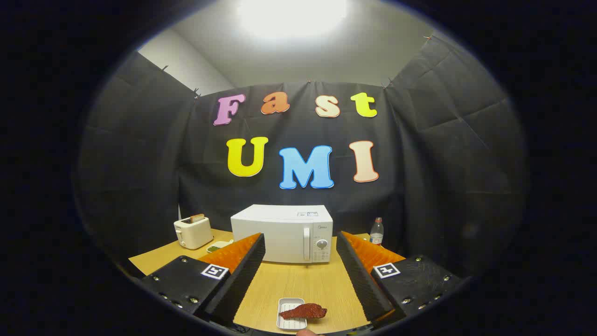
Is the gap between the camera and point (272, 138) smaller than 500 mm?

No.

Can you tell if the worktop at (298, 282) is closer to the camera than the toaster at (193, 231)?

Yes.

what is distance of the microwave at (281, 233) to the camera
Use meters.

Approx. 0.518 m.

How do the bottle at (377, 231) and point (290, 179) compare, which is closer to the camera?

The bottle at (377, 231).

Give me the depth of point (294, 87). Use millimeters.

Approx. 1054 mm.

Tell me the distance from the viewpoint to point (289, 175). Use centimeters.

Approx. 96.1 cm.

